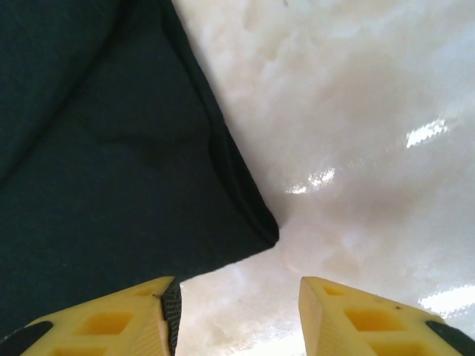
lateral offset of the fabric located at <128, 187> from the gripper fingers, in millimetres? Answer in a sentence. The left/right gap between the gripper fingers and the fabric located at <128, 187> measures 58 mm left.
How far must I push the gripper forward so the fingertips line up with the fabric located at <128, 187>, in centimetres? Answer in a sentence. The gripper's remaining advance to be level with the fabric located at <128, 187> is 6.7 cm.
